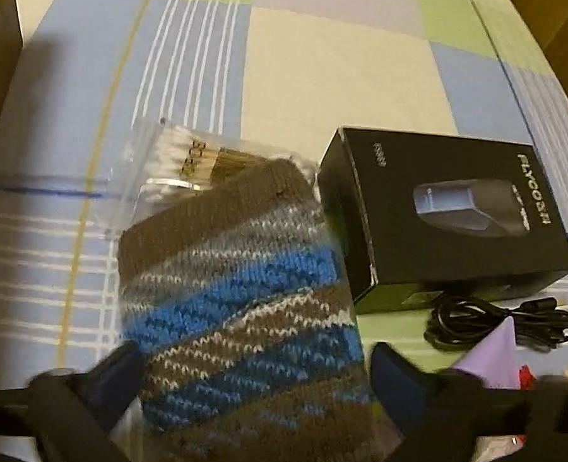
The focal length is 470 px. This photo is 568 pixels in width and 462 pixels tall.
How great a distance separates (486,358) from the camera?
194mm

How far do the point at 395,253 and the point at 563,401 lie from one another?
11.2 centimetres

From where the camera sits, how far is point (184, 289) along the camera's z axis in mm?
167

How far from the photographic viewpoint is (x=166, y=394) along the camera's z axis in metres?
0.157

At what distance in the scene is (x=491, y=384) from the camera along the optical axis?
19.3 cm

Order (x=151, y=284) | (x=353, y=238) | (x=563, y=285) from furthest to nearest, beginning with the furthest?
(x=563, y=285) > (x=353, y=238) > (x=151, y=284)

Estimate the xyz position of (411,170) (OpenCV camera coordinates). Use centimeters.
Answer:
(5.8, -2.7, 20.9)

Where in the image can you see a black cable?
(455,326)

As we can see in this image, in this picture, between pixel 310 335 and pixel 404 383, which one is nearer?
pixel 404 383

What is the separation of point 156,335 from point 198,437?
40 millimetres

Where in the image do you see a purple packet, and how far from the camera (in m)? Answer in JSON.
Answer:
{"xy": [491, 359], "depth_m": 0.195}

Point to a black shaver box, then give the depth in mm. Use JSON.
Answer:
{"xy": [447, 226], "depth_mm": 201}

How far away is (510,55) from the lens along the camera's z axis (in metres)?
0.374

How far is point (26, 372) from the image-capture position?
0.168 m

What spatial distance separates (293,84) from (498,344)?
190 mm

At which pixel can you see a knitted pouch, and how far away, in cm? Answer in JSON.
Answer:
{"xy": [245, 315], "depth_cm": 15.6}

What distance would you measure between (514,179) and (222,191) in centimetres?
15.3

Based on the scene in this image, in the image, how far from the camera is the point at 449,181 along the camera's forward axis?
8.36 inches

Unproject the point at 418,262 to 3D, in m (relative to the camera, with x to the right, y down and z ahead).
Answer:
(0.056, 0.013, 0.189)

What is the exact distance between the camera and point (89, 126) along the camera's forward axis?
9.20 inches

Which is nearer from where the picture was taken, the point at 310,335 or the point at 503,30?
the point at 310,335
